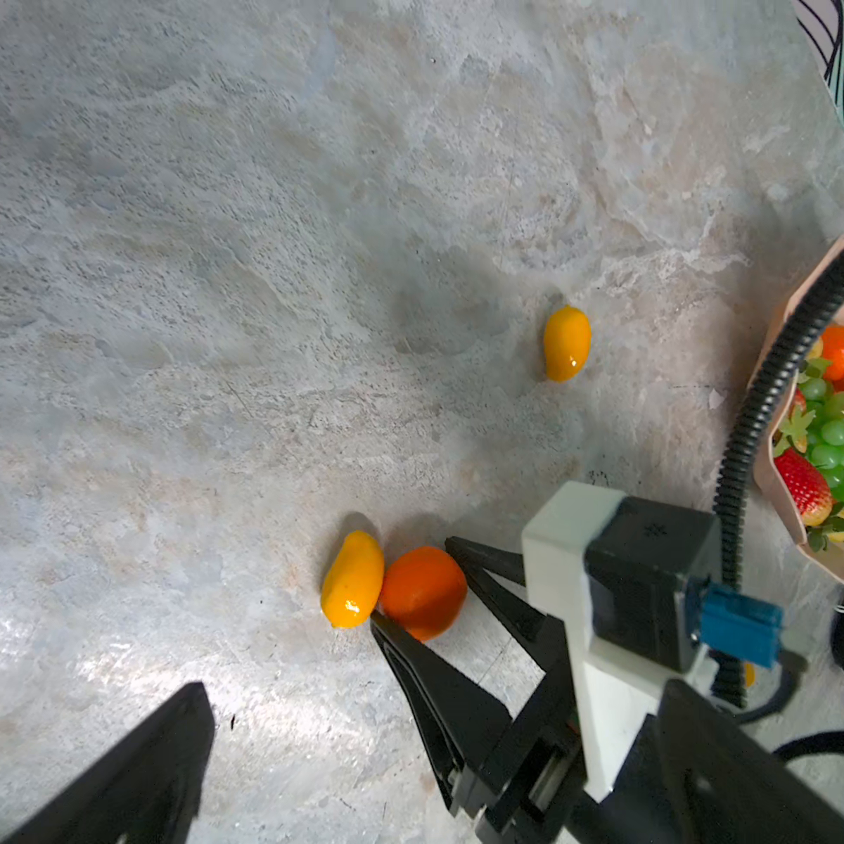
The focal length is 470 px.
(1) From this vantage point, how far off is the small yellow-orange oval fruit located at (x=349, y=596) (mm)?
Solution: 208 millimeters
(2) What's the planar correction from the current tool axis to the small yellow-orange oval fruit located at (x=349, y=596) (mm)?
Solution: Left: 38 millimeters, down: 66 millimeters
